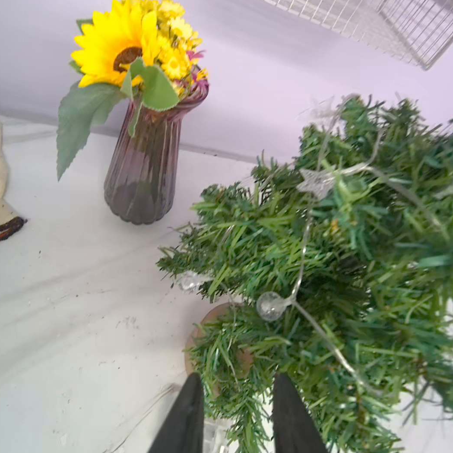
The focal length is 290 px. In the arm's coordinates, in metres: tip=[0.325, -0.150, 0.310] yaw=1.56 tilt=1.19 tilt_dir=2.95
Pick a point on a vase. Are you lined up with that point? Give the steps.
Vase: at (138, 189)
Where the gripper would land if it went straight down: (131, 451)
Error right in the image ≈ -0.060 m (measured in the arm's xy plane; from this camera angle, the point appears right of the landing spot)
Error up in the image ≈ 0.262 m
Image right, in the arm's axes = (cos(yaw), sin(yaw)) = (cos(1.56), sin(1.56)) = (0.011, 1.000)
Image up, in the arm's axes = (-sin(yaw), cos(yaw)) = (-1.000, 0.011)
Move = error right * image right + error up * image up = -0.060 * (0.011, 1.000) + 0.262 * (-1.000, 0.011) = (-0.263, -0.057) m
Goal = tip + move = (0.325, -0.150) + (-0.263, -0.057) = (0.062, -0.207) m
Length of the move = sqrt((-0.263)^2 + (-0.057)^2) = 0.269 m
Lined up (within 0.02 m)? 0.269 >= 0.02, so no
